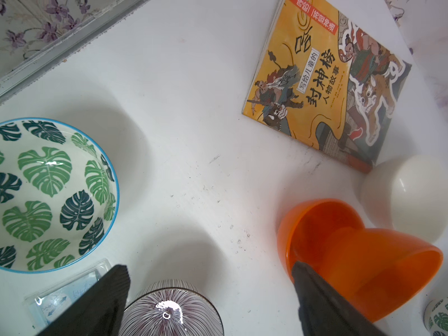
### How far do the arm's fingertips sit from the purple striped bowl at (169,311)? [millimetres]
The purple striped bowl at (169,311) lies roughly 176 mm from the fingertips.

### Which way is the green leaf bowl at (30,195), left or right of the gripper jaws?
Relative to the gripper, the green leaf bowl at (30,195) is on the left.

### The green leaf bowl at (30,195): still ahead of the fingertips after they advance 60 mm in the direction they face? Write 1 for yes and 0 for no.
1

